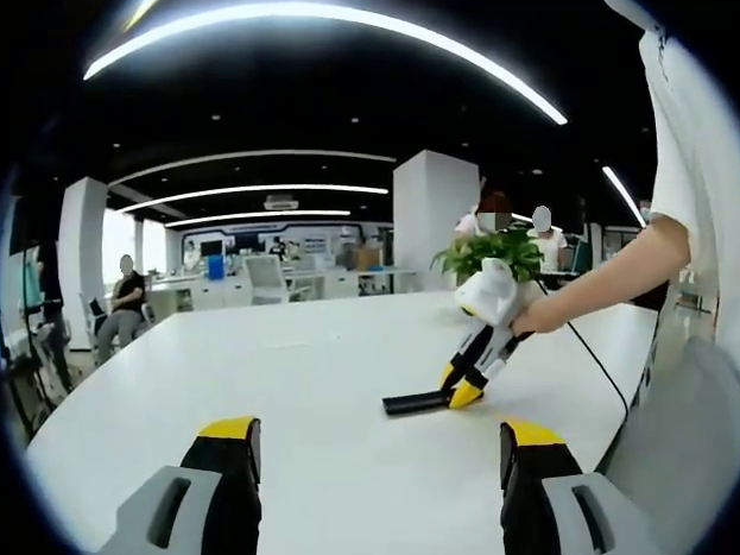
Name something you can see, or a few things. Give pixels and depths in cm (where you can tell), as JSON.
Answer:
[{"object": "black cable", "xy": [607, 376]}, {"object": "potted green plant", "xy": [495, 247], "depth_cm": 70.0}, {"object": "table", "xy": [288, 373], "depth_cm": 42.9}]

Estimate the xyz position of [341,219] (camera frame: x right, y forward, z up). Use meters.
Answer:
(-0.548, 4.702, 1.115)

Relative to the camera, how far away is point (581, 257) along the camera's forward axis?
1.276 metres

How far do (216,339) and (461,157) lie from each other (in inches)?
149.06

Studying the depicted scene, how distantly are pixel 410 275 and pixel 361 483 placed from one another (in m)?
3.251

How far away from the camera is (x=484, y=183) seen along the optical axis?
11.295 feet

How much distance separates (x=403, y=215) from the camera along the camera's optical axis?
368.2 centimetres

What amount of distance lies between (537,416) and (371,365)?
0.316 meters

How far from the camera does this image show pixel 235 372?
41.6 cm

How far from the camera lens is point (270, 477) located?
182 mm

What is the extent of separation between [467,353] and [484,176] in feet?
12.891

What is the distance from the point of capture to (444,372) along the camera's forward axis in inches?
13.70

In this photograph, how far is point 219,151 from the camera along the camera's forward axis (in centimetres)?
276.4

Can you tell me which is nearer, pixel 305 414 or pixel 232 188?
pixel 305 414

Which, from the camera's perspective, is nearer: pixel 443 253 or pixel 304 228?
pixel 443 253

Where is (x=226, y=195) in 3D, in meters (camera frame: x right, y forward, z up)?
(-2.923, 4.314, 1.710)

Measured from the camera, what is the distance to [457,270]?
792 mm

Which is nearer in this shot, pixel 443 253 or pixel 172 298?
pixel 443 253
